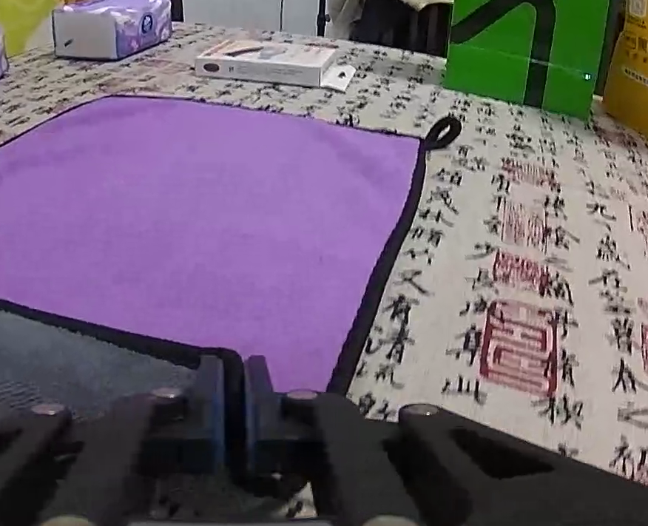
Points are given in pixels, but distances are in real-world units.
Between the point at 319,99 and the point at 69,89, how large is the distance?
0.816ft

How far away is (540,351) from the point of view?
0.748ft

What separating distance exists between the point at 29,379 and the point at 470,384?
16.3cm

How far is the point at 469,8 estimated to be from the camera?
0.529m

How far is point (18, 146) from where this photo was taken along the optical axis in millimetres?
343

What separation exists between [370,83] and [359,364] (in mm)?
417

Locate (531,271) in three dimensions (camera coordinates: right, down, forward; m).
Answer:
(0.112, 0.006, 0.280)

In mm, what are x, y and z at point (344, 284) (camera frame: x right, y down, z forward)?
(9, 10, 249)

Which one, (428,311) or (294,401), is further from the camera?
(428,311)

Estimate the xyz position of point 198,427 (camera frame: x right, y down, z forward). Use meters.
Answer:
(-0.021, 0.028, 0.090)

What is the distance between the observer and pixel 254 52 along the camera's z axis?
21.41 inches

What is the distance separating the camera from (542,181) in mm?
378

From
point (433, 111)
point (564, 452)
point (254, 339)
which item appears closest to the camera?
point (564, 452)

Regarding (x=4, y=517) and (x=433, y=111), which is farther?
(x=433, y=111)

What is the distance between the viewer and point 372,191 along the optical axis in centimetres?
32.8

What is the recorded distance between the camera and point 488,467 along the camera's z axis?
76 mm

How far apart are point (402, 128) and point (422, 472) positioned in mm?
393

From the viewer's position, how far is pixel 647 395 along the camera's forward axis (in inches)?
8.15

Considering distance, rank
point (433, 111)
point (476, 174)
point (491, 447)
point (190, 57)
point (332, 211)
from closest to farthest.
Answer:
point (491, 447), point (332, 211), point (476, 174), point (433, 111), point (190, 57)

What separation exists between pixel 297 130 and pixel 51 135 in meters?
0.185

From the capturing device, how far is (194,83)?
0.511 m

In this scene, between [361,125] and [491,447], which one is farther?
[361,125]

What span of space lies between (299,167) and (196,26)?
569 millimetres
